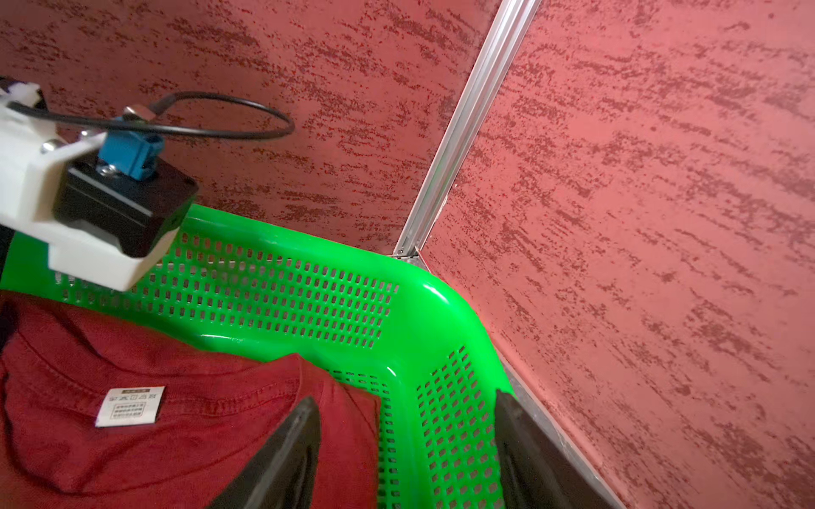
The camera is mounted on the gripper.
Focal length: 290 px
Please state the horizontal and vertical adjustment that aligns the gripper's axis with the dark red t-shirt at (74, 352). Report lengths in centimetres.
18.7 left; 3.3 down
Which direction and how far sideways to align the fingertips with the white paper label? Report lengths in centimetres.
15.6 left
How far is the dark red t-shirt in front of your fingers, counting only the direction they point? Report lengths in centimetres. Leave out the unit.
5.6
